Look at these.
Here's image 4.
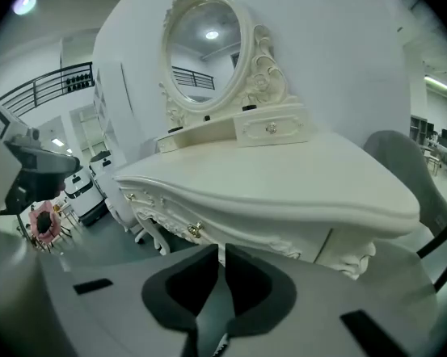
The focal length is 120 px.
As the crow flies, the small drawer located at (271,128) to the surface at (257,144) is 47 mm.
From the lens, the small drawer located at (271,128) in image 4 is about 245 mm away.
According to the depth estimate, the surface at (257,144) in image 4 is 276 mm from the camera.
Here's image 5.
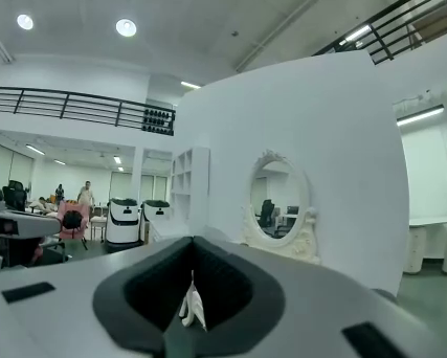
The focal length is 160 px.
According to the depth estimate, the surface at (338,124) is 822 mm from the camera.
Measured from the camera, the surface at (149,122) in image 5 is 3599 mm away.
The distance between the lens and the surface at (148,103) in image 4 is 799 mm.
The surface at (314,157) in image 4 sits 157 mm from the camera.
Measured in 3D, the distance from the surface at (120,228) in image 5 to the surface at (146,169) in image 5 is 2908 mm.
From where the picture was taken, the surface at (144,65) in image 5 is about 3521 mm away.
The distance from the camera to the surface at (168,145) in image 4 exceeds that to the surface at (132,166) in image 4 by 88 mm.
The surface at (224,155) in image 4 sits 269 mm from the camera.
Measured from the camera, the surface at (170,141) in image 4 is 600 mm away.
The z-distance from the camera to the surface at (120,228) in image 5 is 2493 mm.
